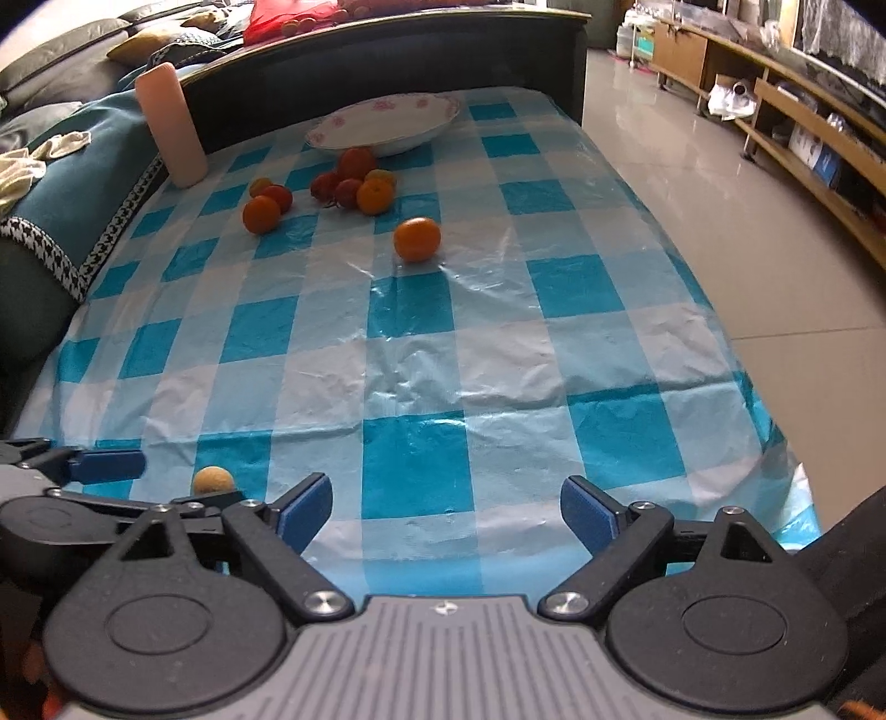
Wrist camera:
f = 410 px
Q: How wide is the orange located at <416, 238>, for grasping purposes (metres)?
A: approximately 0.034 metres
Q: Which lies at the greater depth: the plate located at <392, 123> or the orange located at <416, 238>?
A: the plate
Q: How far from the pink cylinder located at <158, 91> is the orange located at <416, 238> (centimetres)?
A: approximately 43.3 centimetres
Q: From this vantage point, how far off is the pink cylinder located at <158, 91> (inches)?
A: approximately 12.5 inches
